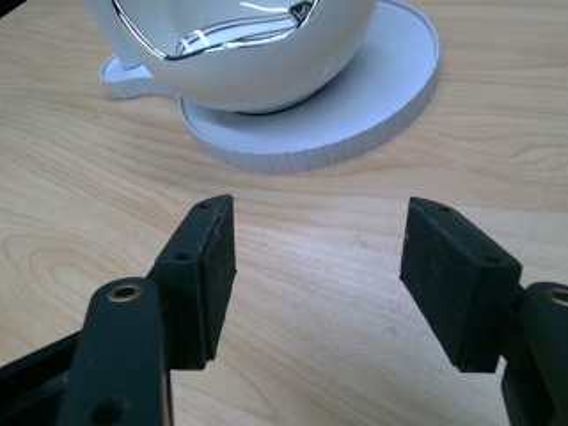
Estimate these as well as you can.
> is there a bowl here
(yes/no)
yes
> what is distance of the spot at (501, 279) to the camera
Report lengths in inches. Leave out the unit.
2.8
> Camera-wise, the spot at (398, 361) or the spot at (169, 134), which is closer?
spot at (398, 361)
